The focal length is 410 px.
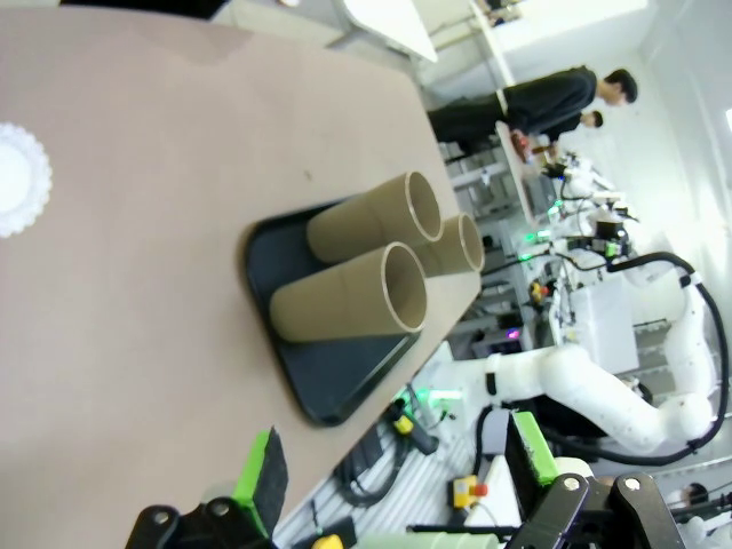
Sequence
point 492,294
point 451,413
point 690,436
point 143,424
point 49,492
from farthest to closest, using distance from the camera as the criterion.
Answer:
point 492,294 → point 451,413 → point 690,436 → point 143,424 → point 49,492

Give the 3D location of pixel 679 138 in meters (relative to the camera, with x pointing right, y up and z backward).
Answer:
(3.455, 1.562, -3.453)

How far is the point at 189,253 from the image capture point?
387 mm

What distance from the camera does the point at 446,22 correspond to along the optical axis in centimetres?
336.3

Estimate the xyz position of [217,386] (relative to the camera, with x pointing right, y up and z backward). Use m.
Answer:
(-0.144, -0.103, -0.383)

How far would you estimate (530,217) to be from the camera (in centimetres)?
207.1

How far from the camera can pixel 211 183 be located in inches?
16.75

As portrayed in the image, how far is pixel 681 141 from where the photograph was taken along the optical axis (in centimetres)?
346.1

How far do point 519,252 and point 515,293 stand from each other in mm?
242

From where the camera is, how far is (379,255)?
377 millimetres

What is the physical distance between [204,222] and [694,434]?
0.979 m

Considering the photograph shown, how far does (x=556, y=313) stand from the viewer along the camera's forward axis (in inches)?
90.81

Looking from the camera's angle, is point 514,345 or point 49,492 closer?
point 49,492

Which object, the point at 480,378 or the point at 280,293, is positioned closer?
the point at 280,293

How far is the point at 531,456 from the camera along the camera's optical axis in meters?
0.101

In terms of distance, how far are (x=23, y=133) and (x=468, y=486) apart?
3.737 feet

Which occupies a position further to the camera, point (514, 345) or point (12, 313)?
point (514, 345)

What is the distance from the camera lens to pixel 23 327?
238mm

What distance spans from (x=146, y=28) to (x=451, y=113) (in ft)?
8.128

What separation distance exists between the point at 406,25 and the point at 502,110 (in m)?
1.409

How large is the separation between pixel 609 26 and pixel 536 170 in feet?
7.307

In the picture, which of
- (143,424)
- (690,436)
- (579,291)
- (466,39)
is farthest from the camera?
(466,39)

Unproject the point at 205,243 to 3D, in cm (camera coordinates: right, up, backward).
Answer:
(-16.4, 3.9, -40.7)
